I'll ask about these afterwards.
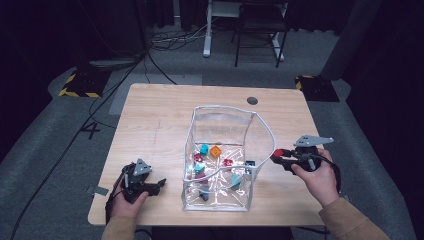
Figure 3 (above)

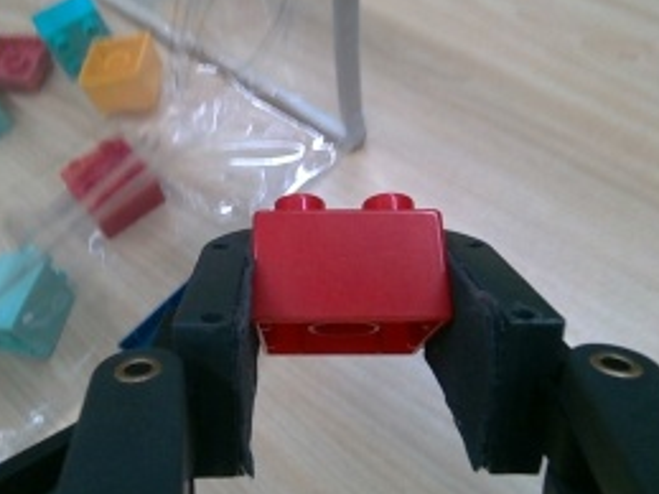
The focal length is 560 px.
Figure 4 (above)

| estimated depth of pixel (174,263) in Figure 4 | 23.2 cm |
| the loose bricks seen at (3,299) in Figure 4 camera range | 19.0 cm |
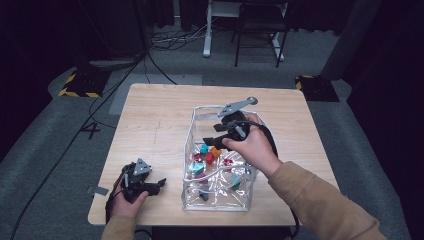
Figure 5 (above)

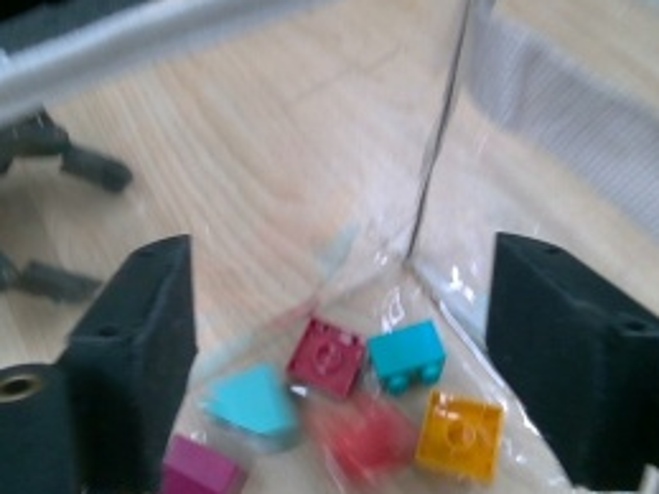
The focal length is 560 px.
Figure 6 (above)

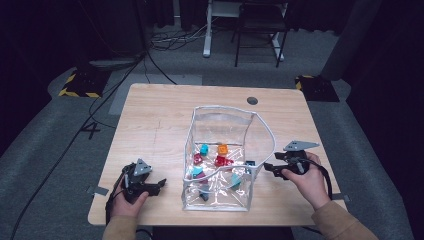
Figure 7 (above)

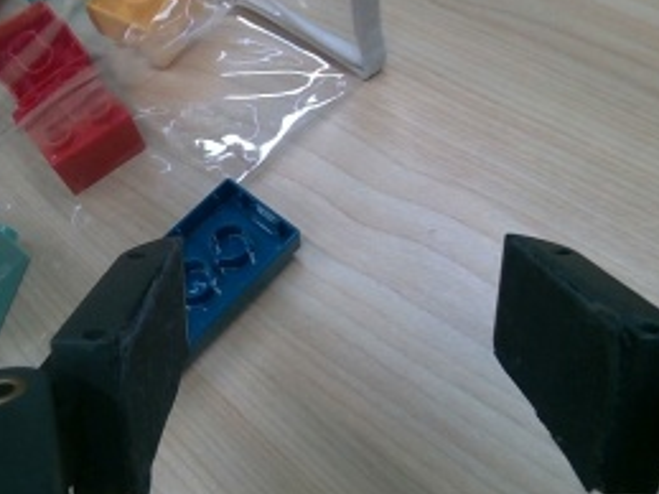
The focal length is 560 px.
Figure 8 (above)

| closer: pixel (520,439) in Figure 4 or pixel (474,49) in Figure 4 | Pixel (520,439) in Figure 4 |
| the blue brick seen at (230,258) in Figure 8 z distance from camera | 16.5 cm |
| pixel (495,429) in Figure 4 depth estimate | 7.5 cm |
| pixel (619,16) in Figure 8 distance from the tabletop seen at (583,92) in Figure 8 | 4.5 cm |
